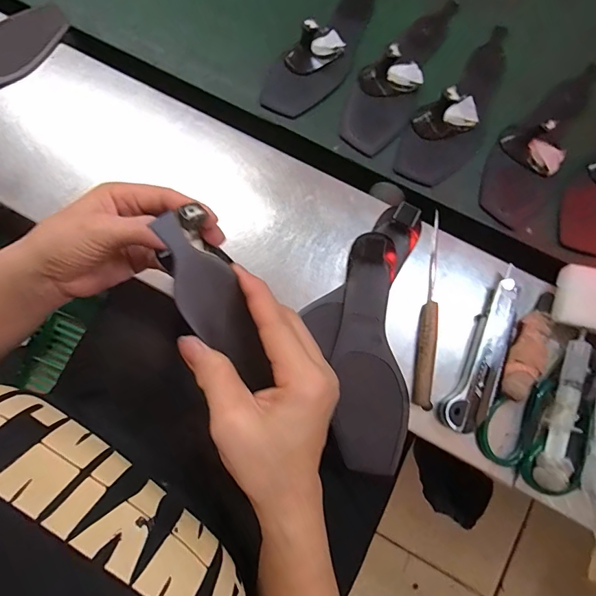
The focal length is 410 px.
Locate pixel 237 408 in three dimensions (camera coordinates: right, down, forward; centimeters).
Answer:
(-3.4, 6.3, 23.0)

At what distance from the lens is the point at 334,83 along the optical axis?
1.606 ft

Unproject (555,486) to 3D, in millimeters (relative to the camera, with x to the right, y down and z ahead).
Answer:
(223, 163, 354)

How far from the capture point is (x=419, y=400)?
387mm

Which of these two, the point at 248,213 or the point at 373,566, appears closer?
the point at 248,213

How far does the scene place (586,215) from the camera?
1.472 ft

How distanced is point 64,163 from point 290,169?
255mm

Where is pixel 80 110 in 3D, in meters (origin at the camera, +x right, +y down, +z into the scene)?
(-0.249, -0.215, 0.468)

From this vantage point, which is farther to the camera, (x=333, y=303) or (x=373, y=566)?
(x=373, y=566)

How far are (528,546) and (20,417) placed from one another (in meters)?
1.337

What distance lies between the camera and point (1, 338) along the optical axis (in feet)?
1.040

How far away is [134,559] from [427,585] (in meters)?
1.182

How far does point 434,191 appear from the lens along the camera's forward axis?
45.9cm

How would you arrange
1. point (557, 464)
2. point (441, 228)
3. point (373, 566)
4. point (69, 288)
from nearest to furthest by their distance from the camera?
point (69, 288) < point (557, 464) < point (441, 228) < point (373, 566)

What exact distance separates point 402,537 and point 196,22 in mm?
1231

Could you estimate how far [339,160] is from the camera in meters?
0.473

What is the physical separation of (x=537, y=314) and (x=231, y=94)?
42.4cm

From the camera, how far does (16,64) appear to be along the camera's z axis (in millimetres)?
473

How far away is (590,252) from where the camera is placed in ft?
1.442

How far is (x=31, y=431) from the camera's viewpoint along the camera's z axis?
0.229 metres

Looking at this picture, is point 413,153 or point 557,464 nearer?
point 557,464

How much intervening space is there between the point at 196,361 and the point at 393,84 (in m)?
0.411

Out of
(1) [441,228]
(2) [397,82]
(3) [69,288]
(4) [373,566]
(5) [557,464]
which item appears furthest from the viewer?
(4) [373,566]
